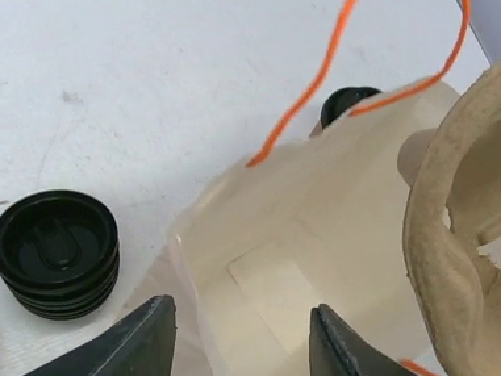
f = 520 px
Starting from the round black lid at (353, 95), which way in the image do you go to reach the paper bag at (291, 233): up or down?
down
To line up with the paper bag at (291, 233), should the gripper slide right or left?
right
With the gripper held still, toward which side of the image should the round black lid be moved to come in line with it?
left
